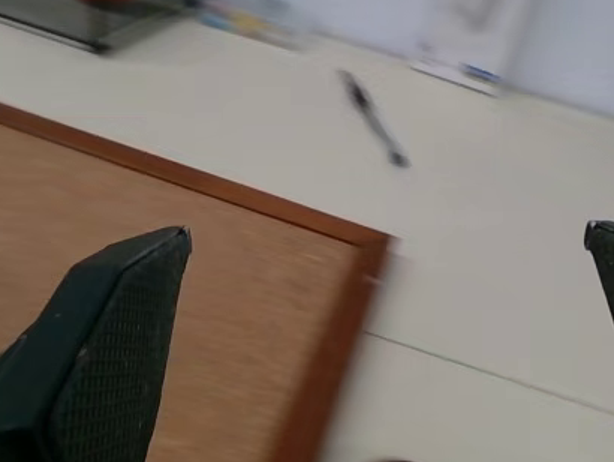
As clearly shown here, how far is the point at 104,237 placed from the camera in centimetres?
28.0

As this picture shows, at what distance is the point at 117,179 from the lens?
1.048ft

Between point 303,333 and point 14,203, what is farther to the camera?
point 14,203

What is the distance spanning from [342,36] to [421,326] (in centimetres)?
40.4

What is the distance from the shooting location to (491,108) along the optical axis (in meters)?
0.535

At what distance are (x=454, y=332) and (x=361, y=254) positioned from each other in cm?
6.0

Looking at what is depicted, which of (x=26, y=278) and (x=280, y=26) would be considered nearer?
(x=26, y=278)

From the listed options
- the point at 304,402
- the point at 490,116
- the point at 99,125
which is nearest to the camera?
the point at 304,402

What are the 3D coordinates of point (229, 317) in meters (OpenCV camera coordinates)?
(-0.032, 0.036, 0.254)

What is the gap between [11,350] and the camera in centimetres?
6.7

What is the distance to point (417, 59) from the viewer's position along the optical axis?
1.898 feet

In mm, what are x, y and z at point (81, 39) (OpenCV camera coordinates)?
(-178, -151, 463)

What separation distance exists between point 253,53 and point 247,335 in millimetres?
350

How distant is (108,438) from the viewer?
7.1cm

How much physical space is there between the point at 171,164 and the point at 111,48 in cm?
19.2

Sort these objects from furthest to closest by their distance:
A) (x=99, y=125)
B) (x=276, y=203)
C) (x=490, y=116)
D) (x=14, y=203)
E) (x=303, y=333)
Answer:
(x=490, y=116) > (x=99, y=125) > (x=276, y=203) > (x=14, y=203) > (x=303, y=333)

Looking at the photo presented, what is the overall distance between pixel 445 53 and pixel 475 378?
15.20 inches

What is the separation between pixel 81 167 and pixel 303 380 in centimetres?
17.6

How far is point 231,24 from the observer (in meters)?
0.561

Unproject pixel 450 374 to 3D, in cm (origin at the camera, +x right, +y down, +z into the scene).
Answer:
(6.5, 6.5, 26.9)

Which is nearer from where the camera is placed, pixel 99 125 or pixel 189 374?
pixel 189 374

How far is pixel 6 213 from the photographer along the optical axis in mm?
280

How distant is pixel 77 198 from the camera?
30.0 centimetres
